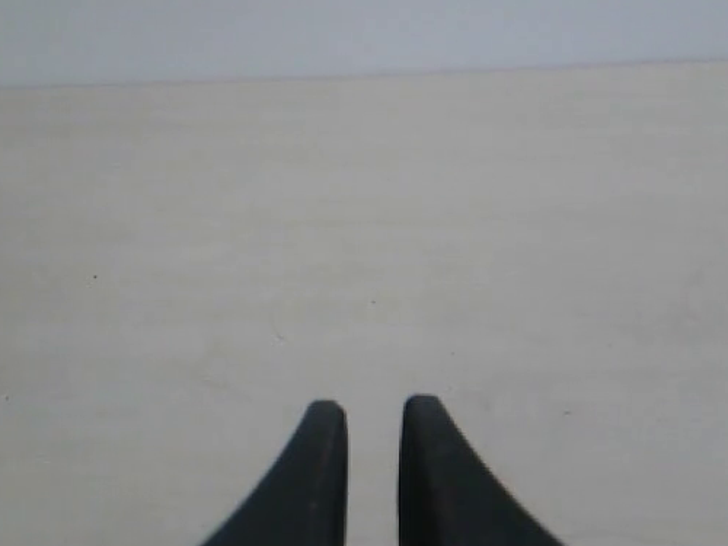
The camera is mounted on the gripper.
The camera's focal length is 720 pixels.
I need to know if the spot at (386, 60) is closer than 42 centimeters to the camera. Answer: No
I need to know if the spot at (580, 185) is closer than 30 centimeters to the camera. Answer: No
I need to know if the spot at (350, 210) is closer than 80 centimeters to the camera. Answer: Yes
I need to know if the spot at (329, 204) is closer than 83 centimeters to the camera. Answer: Yes
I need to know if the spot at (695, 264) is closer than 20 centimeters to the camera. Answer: No
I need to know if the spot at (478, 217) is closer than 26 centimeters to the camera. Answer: No
